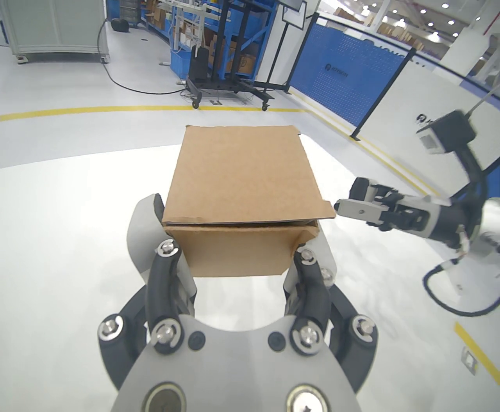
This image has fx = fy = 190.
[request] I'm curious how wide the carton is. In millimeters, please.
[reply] About 84 millimeters across.
